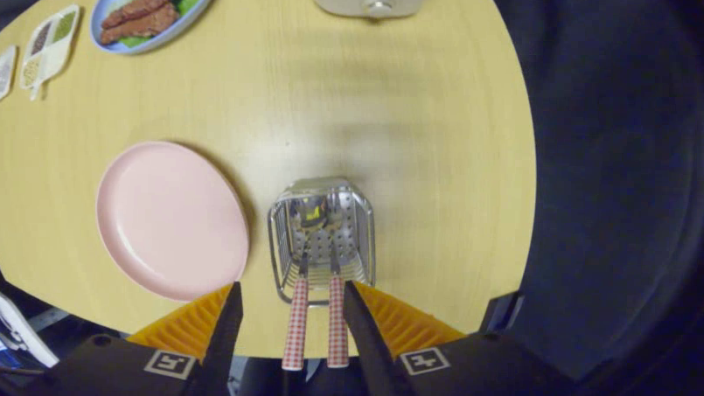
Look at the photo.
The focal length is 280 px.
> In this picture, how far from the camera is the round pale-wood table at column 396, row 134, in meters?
That's 0.286 meters.
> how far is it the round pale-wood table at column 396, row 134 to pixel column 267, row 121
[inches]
Around 5.4 inches, point to point.
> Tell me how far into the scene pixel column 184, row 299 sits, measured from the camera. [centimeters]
27.0 centimeters from the camera.
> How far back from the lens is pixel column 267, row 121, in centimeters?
About 27.1 centimeters.
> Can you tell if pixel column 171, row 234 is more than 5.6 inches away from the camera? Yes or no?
Yes.
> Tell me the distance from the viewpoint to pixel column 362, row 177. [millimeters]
It's 288 millimeters away.
